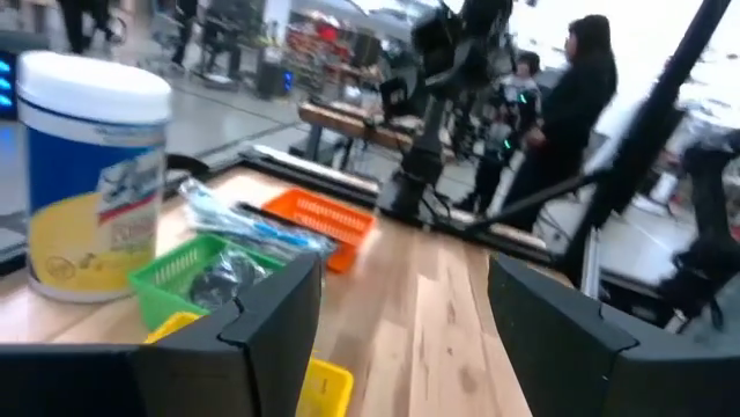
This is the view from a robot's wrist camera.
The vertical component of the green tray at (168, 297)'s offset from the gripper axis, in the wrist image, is 122 millimetres down.
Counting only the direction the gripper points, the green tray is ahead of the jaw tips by 178 millimetres.
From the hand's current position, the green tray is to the left.
